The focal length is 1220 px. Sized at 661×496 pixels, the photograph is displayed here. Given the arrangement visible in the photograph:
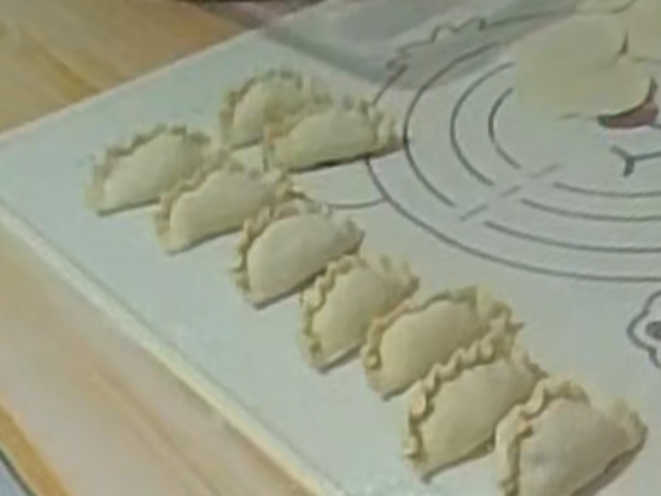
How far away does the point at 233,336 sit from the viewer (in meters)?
0.451

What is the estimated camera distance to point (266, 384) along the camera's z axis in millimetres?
428

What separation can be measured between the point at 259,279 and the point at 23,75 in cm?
25.7

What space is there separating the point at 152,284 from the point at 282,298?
0.052 meters

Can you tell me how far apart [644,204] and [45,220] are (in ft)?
0.820

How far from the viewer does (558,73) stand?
587 millimetres

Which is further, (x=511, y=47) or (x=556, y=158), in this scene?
(x=511, y=47)

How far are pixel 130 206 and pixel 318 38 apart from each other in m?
0.182

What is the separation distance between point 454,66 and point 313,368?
0.231 meters

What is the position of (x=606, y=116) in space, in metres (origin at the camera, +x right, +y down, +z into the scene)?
(0.125, -0.060, 0.553)

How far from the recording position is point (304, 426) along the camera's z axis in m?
0.409

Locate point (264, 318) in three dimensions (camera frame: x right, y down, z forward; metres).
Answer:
(-0.024, 0.027, 0.460)

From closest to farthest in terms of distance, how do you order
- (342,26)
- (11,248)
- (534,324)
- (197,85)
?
(534,324) → (11,248) → (197,85) → (342,26)

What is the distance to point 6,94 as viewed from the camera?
65.9 cm

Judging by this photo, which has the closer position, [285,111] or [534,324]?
[534,324]

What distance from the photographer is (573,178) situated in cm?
51.6

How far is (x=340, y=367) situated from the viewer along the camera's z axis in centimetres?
42.9

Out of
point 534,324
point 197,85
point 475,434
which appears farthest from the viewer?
point 197,85

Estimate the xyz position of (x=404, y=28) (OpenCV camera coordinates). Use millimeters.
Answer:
(39, -114, 648)

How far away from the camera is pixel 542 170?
520 mm

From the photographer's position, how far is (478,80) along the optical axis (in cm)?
59.5

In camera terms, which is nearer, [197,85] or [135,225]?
[135,225]

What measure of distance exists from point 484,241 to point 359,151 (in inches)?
3.40
